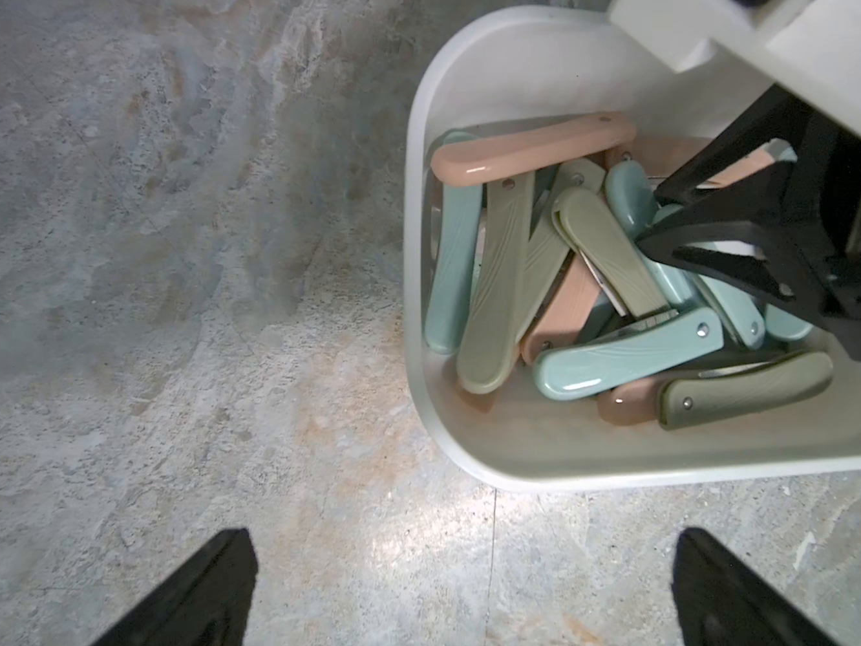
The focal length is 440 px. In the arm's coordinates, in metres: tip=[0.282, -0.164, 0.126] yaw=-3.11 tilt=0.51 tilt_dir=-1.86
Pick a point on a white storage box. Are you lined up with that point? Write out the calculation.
White storage box: pixel (532, 61)
Going straight down, the gripper lands at: (416, 415)
Offset right in the image ≈ 0.044 m
Offset up in the image ≈ 0.143 m
Image right, in the arm's axes = (cos(yaw), sin(yaw)) = (cos(-3.11), sin(-3.11)) = (-1.000, -0.032)
Image up, in the arm's axes = (-sin(yaw), cos(yaw)) = (0.032, -1.000)
Move = offset right × image right + offset up × image up = 0.044 × (-1.000, -0.032) + 0.143 × (0.032, -1.000) = (-0.039, -0.144) m
Target = tip + move = (0.282, -0.164) + (-0.039, -0.144) = (0.243, -0.308) m
Length of the move = √((-0.039)² + (-0.144)²) = 0.149 m
Lined up (within 0.02 m)? 0.149 ≥ 0.02, so no
